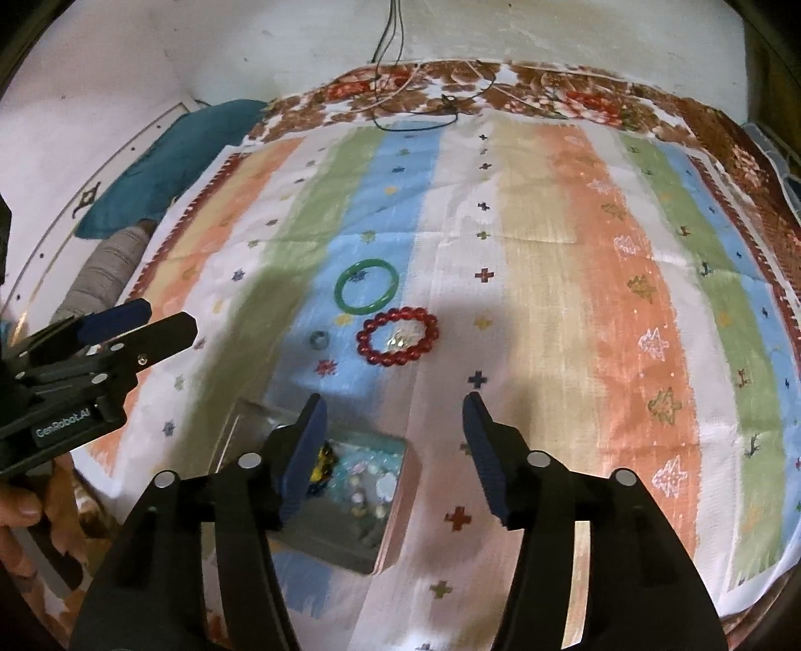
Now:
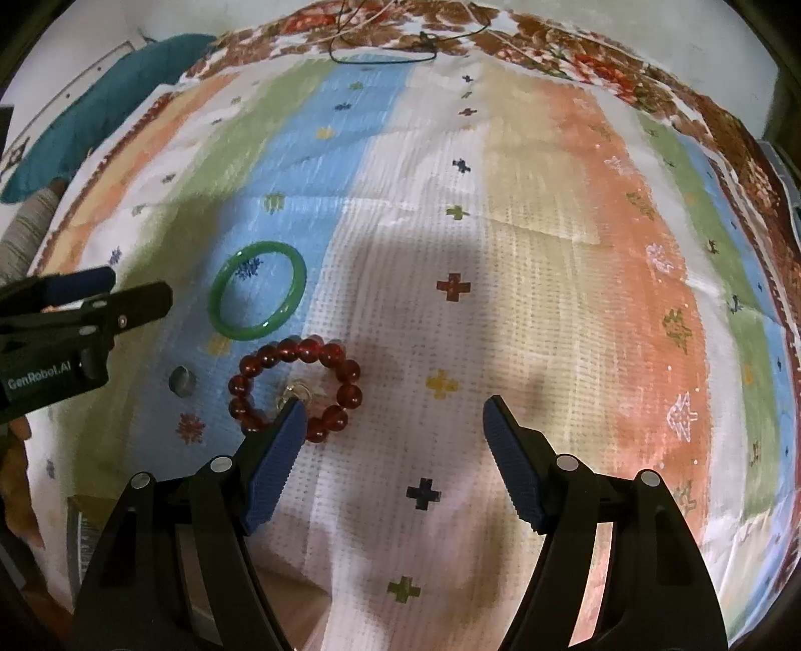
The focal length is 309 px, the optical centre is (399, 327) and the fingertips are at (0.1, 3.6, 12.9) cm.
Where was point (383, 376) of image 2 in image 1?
[450, 322]
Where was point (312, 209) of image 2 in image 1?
[395, 240]
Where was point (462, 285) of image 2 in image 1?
[489, 274]
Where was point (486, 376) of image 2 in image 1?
[507, 318]
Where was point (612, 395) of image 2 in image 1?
[590, 327]
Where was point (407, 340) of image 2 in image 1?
[461, 303]
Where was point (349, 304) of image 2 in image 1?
[427, 289]
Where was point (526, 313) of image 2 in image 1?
[528, 284]
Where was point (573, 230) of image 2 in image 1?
[558, 236]
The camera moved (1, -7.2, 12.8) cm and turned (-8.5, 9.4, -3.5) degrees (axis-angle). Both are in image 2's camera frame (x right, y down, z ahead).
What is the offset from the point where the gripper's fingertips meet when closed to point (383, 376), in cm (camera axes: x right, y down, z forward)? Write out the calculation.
In image 1: (450, 322)
Lens distortion: small
With the camera's turn undone = (450, 322) rotated by (8.5, -9.4, 3.5) degrees = (401, 278)
Shift in y = 278 - 376 = -98 px
Pixels from centre = 278 - 327 = -49 px
Depth = (focal length * move down - pixels from centre * move ahead) / shift = (309 * (-7.2) - (-49) * 12.8) / (-98) = (-2224.8 - (-627.2)) / (-98) = -1597.6 / (-98) = 16.3 cm
Right of the camera = (x - centre x) * depth / focal length = (383 - 399) * 16.3 / 309 = -0.8 cm
Down from the camera = (y - centre y) * depth / focal length = (376 - 327) * 16.3 / 309 = 2.6 cm
Offset = (right, down, depth) - fingertips = (-0.8, 2.6, 16.3) - (0.1, 3.6, 12.9) = (-0.9, -1.0, 3.4) cm
Is that point where the fingertips would close? no
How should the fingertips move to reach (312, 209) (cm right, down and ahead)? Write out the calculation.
In image 1: (395, 240)
Lens distortion: too large to triangulate
Depth by eye ~ 21.3 cm
Right of the camera ~ -6.5 cm
Down from the camera ~ -8.8 cm
Offset = (right, down, depth) - fingertips = (-6.5, -8.8, 21.3) - (0.1, 3.6, 12.9) = (-6.6, -12.4, 8.4) cm
Is that point where the fingertips would close? no
